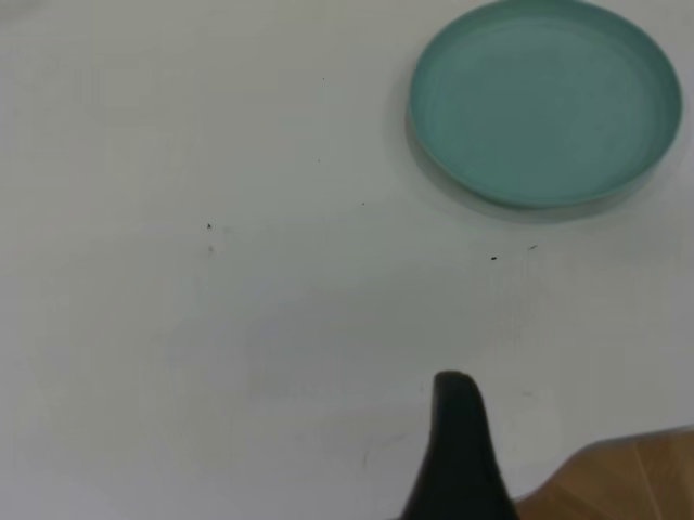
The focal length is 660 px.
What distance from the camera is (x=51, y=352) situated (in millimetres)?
471

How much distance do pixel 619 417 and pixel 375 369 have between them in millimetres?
155

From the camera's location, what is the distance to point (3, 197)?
53.2cm

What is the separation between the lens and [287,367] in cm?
45.1

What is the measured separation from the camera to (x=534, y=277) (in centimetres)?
46.2

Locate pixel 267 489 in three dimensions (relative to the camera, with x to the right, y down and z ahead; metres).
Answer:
(-0.054, 0.139, 0.418)

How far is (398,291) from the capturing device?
0.467m

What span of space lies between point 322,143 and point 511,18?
18.8cm

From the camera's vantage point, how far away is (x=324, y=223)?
49.6cm

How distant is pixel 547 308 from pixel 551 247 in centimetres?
4.7

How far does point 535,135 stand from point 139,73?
33.5cm

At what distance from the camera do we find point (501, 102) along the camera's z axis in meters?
0.525

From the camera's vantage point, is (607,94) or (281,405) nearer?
(281,405)

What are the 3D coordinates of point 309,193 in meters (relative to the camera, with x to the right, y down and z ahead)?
(-0.034, -0.057, 0.508)

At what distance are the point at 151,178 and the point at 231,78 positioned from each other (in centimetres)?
11.2

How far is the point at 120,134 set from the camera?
548mm

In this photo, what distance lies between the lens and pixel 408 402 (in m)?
0.434

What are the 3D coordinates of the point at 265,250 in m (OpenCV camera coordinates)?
(-0.066, -0.013, 0.491)

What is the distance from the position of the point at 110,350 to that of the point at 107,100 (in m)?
0.225

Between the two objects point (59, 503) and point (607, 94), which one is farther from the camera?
point (607, 94)

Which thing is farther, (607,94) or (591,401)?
(607,94)
